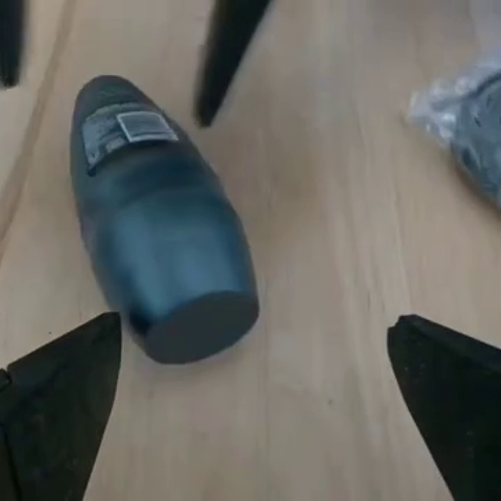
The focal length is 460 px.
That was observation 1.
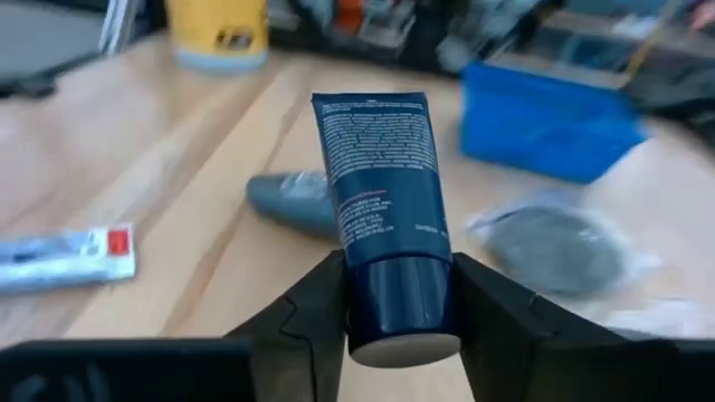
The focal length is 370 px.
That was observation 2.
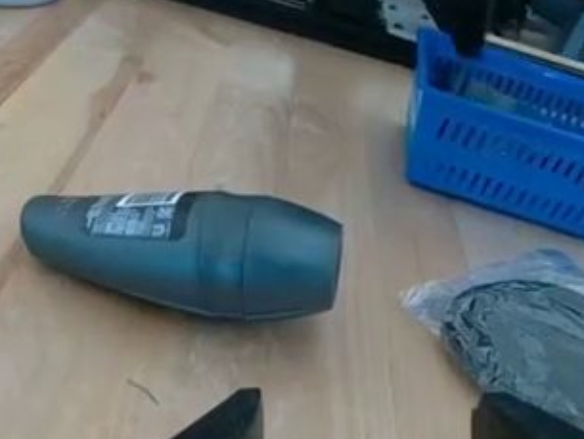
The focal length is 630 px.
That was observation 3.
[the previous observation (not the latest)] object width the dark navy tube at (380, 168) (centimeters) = 2.8
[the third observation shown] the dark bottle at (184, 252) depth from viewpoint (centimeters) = 19.6
